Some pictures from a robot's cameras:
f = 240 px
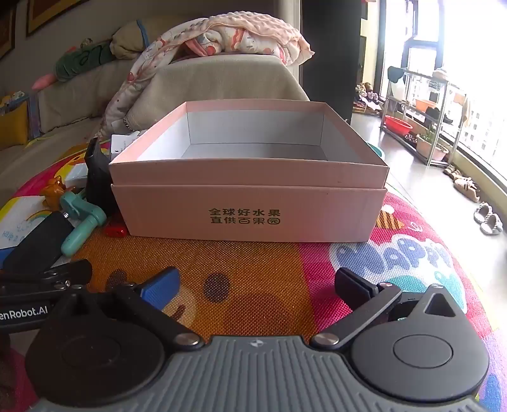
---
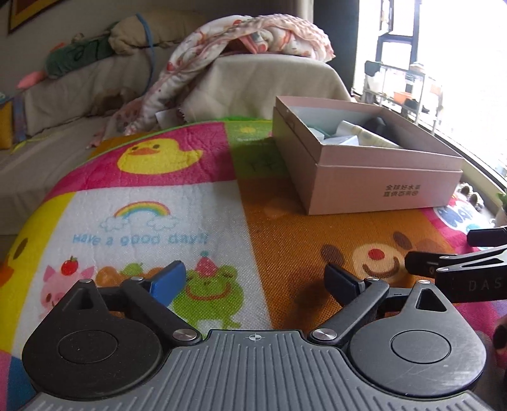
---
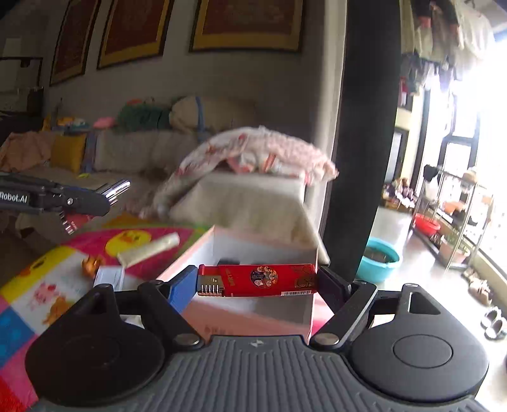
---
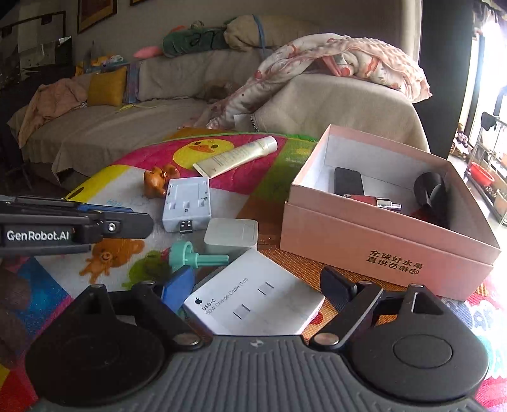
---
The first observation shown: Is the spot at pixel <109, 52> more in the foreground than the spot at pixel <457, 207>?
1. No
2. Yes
2
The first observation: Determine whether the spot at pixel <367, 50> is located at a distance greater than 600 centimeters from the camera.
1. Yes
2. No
2
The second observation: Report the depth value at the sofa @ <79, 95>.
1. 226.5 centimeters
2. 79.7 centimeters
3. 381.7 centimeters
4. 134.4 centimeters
2
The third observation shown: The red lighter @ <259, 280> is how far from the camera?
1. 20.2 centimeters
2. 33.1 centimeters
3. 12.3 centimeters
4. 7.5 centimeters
3
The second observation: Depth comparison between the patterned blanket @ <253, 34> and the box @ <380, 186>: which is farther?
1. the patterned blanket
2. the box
1
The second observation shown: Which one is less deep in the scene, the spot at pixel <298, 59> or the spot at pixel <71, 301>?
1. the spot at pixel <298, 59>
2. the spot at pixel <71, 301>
2
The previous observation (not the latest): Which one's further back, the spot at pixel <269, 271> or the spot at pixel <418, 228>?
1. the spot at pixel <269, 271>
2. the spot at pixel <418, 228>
2
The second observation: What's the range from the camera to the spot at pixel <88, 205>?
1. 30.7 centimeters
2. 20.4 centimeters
2
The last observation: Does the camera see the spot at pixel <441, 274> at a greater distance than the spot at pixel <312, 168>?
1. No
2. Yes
1
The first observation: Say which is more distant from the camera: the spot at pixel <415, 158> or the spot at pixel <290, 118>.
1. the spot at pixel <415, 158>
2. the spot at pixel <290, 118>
1
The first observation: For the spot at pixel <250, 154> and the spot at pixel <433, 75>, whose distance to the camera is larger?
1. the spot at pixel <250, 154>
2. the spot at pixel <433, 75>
2
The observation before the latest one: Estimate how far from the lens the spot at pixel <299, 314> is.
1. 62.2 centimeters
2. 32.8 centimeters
2
